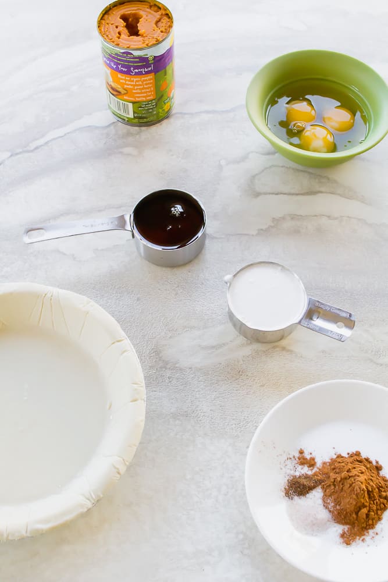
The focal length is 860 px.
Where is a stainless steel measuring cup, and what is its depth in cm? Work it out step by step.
Pixel: (131, 227)
Edges: (27, 229), (205, 236)
Size in pixels = sqrt((205 - 27)^2 + (236 - 229)^2) = 178 px
Actual size ≈ 16.5 cm
Distance = focal length * actual size / size in pixels = 860 * 16.5 / 178 = 79.7 cm
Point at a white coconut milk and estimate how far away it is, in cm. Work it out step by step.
Pixel: (267, 297)
Edges: (229, 287), (305, 305)
Size in pixels = sqrt((305 - 229)^2 + (305 - 287)^2) = 78 px
Actual size ≈ 7.0 cm
Distance = focal length * actual size / size in pixels = 860 * 7.0 / 78 = 77.2 cm
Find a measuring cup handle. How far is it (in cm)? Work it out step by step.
Pixel: (76, 228)
Edges: (22, 235), (128, 221)
Size in pixels = sqrt((128 - 22)^2 + (235 - 221)^2) = 107 px
Actual size ≈ 9.9 cm
Distance = focal length * actual size / size in pixels = 860 * 9.9 / 107 = 79.6 cm
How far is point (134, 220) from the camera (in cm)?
79.6
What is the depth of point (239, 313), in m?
0.768
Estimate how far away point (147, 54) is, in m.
0.786
